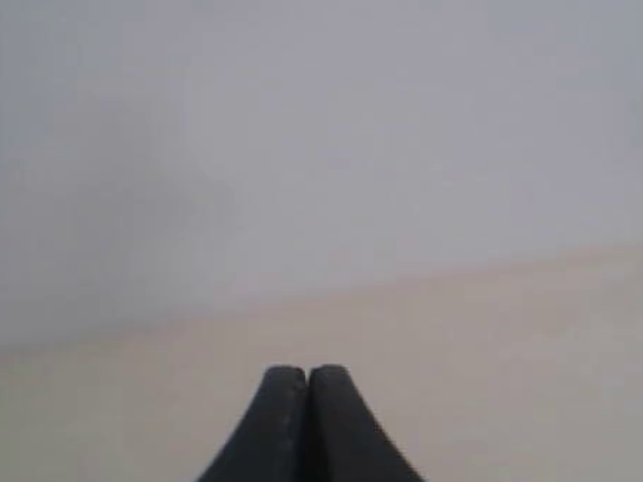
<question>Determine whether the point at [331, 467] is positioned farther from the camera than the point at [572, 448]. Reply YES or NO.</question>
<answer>NO</answer>
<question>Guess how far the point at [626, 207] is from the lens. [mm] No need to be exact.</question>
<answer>693 millimetres</answer>
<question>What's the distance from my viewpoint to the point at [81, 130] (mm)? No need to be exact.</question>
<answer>655 millimetres</answer>
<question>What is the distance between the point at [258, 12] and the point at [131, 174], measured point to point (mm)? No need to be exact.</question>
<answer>196 millimetres</answer>
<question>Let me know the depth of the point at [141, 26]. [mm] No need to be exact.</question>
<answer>622 millimetres</answer>
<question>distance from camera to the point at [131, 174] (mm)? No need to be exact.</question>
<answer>671 millimetres</answer>
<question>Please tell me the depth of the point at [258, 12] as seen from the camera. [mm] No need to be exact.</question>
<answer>617 millimetres</answer>
